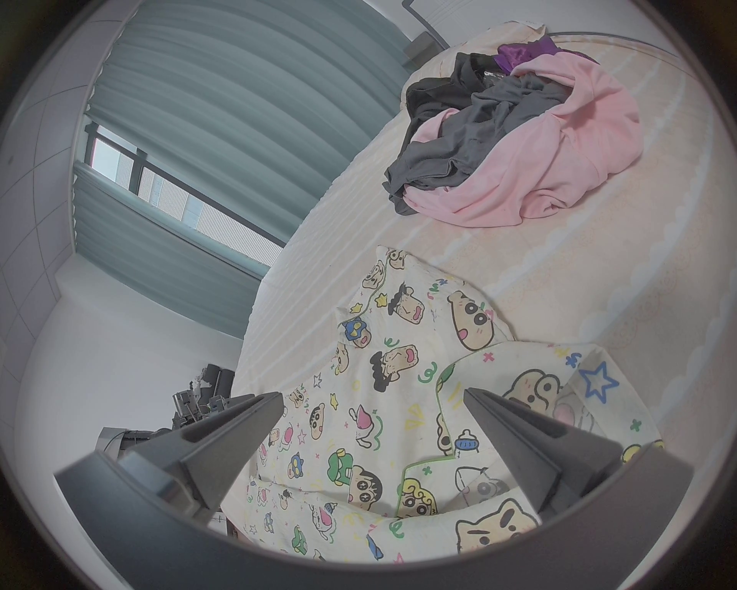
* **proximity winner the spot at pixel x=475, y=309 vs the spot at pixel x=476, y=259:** spot at pixel x=475, y=309
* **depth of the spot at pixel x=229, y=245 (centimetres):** 160.4
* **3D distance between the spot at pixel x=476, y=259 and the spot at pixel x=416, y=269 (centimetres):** 6.6
